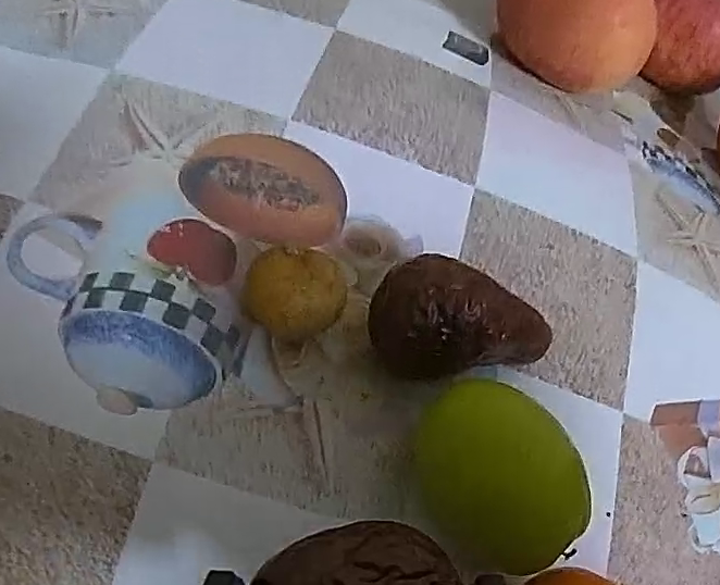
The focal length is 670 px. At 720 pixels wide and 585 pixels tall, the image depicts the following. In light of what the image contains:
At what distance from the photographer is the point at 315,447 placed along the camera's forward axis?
17.0 cm

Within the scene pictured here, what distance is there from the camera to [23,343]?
0.528ft

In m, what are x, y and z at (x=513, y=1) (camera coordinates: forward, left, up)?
(0.265, -0.065, 0.128)

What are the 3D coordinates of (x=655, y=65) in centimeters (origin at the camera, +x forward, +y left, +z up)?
(31.2, -15.2, 12.4)

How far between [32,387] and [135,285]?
40mm

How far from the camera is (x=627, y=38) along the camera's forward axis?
25.5cm

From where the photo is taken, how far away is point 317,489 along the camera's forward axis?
0.164 m

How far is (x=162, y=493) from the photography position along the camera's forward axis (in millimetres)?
152

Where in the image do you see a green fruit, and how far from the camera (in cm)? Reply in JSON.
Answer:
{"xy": [498, 473], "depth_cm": 14.6}

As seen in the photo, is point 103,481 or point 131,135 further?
point 131,135

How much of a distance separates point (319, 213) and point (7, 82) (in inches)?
4.75

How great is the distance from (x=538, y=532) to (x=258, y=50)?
0.625 feet

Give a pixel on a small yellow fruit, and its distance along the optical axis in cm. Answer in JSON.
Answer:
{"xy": [296, 290], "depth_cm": 16.9}

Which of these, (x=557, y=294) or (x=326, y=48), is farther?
(x=326, y=48)

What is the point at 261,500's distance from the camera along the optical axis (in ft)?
0.519

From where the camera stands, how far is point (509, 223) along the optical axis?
22.4cm

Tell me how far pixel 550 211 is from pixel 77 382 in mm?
166

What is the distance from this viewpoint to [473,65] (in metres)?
0.270

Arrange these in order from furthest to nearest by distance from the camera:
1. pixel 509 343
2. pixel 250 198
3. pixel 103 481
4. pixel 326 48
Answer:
pixel 326 48
pixel 250 198
pixel 509 343
pixel 103 481
